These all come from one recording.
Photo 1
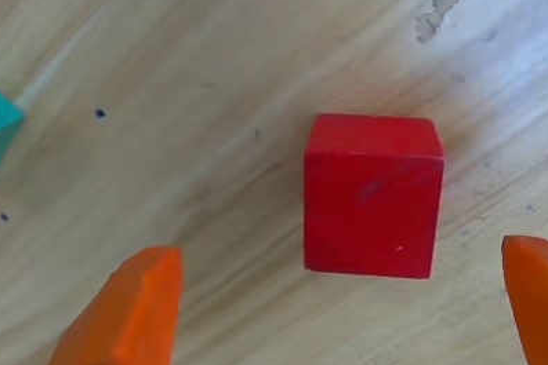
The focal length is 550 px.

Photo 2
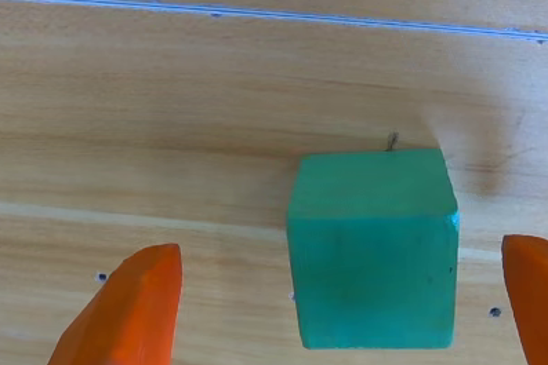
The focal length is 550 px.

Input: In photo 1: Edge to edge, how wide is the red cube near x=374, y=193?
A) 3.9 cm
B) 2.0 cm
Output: A
